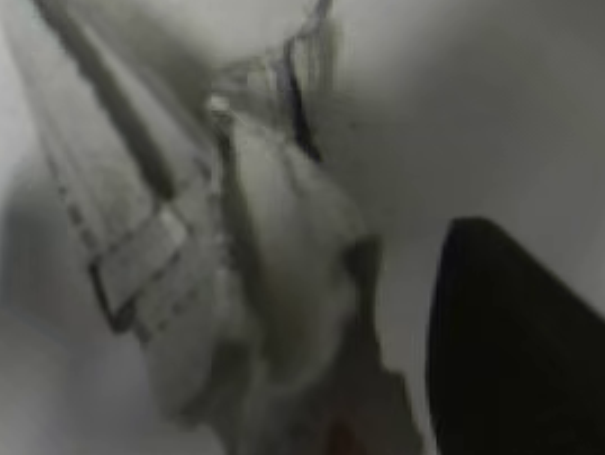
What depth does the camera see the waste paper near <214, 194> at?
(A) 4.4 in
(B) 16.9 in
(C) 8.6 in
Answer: A
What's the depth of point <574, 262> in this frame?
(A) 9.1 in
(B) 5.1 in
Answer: B
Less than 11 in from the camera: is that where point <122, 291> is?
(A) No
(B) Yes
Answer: B
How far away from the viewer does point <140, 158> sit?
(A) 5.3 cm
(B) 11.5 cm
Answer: B
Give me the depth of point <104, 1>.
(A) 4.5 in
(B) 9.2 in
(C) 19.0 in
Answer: A
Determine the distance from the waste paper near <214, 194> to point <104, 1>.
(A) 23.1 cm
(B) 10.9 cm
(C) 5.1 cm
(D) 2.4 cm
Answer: D
